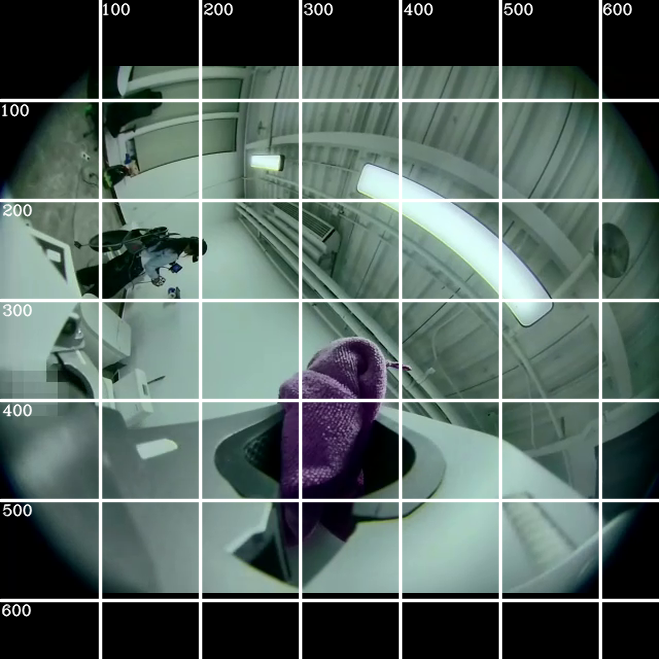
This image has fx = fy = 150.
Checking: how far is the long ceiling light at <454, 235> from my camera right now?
0.54 m
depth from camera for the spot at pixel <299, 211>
1.57 m
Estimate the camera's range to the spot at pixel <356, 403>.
0.07 m
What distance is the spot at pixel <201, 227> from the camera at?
2.56 m
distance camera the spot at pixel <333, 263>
1.78 m
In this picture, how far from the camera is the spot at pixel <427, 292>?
1.11 m
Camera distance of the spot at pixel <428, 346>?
1.29 m
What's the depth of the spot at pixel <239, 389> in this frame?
1.23 m
